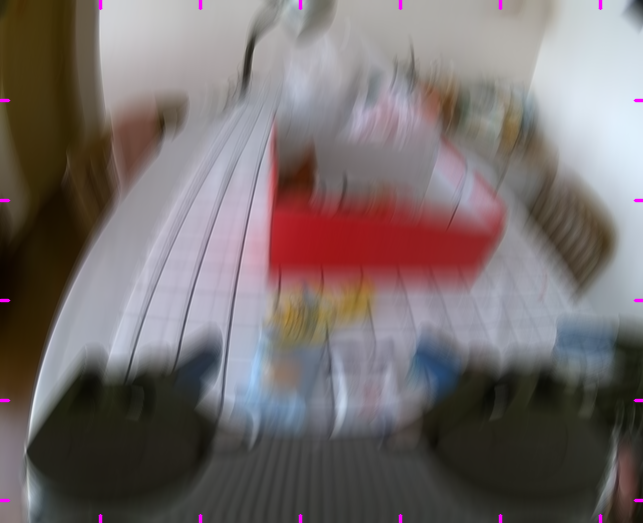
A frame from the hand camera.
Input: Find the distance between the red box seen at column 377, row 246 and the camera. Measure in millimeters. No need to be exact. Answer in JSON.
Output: {"value_mm": 304}
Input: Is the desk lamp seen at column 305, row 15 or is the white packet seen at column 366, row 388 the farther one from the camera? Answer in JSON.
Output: {"value": "desk lamp"}
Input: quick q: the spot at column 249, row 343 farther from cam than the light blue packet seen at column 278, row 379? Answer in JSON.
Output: {"value": true}
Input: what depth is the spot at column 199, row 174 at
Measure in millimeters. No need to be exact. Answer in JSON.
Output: {"value_mm": 468}
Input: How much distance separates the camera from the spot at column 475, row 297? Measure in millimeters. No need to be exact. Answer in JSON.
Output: {"value_mm": 356}
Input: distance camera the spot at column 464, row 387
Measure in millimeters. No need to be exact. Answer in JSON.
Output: {"value_mm": 73}
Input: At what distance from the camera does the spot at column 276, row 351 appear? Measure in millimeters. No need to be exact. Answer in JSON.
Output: {"value_mm": 258}
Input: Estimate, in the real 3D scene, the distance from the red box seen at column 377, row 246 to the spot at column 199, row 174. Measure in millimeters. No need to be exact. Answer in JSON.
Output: {"value_mm": 338}
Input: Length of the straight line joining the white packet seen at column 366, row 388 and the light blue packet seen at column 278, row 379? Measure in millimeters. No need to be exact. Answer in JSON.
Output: {"value_mm": 73}
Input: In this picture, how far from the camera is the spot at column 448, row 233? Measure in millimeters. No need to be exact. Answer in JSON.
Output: {"value_mm": 298}
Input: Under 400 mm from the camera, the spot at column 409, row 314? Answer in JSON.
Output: {"value": true}
